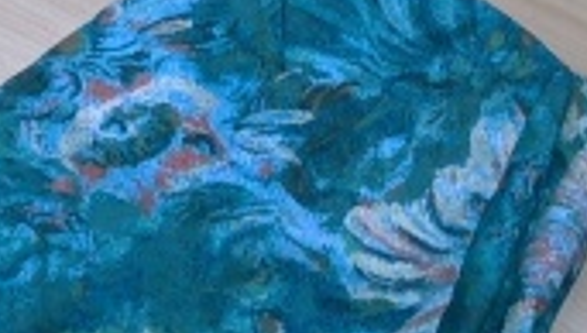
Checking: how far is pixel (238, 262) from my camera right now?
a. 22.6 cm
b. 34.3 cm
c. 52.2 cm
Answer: a
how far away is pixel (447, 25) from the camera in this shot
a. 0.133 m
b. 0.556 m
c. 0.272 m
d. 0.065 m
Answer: c
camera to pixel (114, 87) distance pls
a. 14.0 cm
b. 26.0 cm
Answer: b
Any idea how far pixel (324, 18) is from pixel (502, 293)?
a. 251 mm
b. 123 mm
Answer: b
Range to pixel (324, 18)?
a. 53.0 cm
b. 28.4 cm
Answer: b
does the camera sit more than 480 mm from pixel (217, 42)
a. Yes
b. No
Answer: b
